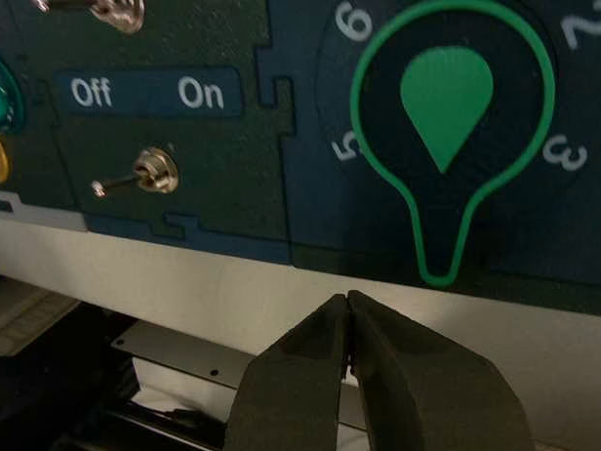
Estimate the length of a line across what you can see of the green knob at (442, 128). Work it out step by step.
Real size ≈ 4.1 cm
Edges: (355, 73), (516, 176)
Size in the image = √((516 - 355)² + (176 - 73)²) = 191 px
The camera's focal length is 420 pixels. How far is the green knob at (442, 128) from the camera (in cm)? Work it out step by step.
Depth = focal length · real size / size in the image = 420 · 4.1 / 191 = 9.0 cm
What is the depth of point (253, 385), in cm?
7.5
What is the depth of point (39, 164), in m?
0.173
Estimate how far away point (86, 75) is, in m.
0.143
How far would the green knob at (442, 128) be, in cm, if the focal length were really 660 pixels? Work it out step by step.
Depth = focal length · real size / size in the image = 660 · 4.1 / 191 = 14.2 cm
